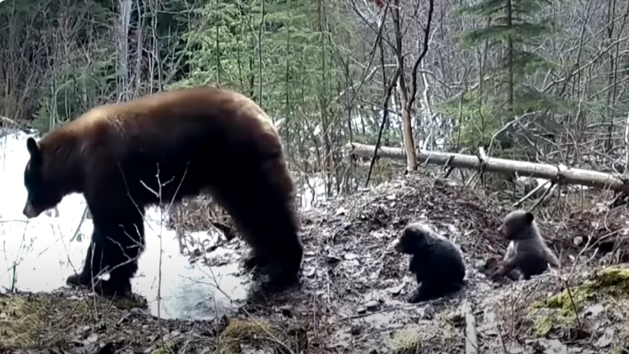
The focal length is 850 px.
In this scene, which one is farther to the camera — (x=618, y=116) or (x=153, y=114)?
(x=618, y=116)

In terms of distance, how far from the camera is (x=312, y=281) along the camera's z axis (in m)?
2.75

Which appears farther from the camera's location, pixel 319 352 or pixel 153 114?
pixel 153 114

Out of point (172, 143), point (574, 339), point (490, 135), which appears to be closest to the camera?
point (574, 339)

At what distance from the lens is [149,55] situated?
2721 mm

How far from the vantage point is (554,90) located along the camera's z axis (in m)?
3.23

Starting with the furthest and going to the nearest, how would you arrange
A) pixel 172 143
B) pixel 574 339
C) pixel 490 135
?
pixel 490 135 → pixel 172 143 → pixel 574 339

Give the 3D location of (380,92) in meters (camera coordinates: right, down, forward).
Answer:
(0.26, -0.34, 3.42)

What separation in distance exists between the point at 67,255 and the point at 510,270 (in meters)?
1.45

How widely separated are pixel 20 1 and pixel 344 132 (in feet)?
4.05

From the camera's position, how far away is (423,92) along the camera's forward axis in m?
3.32

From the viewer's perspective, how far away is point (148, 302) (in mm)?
2680

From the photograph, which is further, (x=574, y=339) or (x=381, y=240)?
(x=381, y=240)

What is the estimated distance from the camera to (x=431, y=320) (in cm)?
235

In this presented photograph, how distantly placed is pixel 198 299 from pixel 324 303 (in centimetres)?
43

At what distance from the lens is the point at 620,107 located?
331cm

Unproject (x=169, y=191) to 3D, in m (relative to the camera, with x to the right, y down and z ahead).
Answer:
(-0.46, 0.04, 2.68)

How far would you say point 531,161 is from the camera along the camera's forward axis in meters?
3.10

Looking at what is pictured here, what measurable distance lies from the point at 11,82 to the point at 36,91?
12 cm

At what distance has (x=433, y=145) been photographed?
3.37 m

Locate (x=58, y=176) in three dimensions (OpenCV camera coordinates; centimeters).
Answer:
(-81, 0, 269)

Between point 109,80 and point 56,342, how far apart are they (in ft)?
2.93

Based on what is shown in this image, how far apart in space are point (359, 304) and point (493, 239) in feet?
1.83
